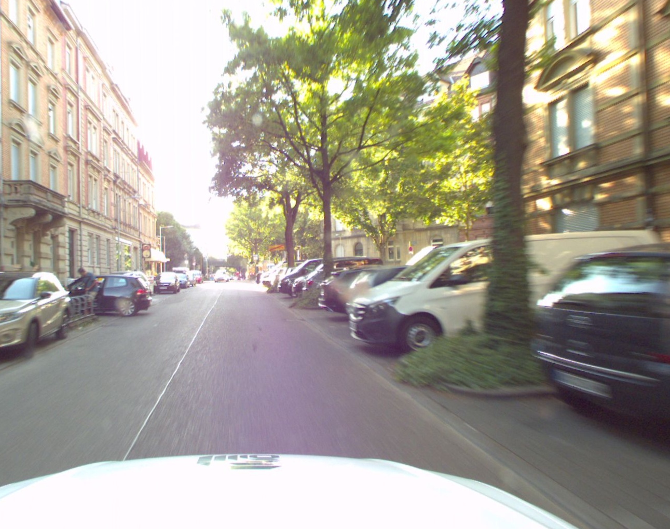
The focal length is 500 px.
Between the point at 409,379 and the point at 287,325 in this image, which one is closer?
the point at 409,379

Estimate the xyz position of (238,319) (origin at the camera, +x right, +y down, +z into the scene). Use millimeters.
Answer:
(-2985, 1626, 14724)

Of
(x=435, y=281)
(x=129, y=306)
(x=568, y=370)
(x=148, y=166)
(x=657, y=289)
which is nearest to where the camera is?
(x=657, y=289)

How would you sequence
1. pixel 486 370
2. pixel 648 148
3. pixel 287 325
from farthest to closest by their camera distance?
1. pixel 648 148
2. pixel 287 325
3. pixel 486 370

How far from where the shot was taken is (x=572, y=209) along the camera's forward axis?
17776 millimetres

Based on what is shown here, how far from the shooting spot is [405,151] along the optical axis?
64.6ft

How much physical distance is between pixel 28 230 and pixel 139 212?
28.3 metres

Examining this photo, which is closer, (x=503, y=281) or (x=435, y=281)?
(x=503, y=281)

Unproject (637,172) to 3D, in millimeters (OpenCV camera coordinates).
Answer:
(7472, -2333, 14870)

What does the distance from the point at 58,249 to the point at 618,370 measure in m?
26.1

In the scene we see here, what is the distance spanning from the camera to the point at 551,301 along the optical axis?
5.28 metres

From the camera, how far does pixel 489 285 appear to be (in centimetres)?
716

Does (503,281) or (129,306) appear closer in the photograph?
(503,281)

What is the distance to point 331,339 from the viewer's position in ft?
35.4

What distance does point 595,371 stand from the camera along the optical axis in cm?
476

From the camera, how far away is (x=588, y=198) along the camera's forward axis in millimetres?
16608

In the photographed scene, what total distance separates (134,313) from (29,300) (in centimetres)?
781

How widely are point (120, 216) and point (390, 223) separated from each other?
25.7 metres

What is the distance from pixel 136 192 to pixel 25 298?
39.3 m

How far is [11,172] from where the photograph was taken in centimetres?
1857

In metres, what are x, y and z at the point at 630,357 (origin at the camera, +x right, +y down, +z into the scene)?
(2.20, 0.71, 4.47)

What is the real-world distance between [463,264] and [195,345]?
215 inches

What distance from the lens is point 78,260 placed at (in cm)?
2760
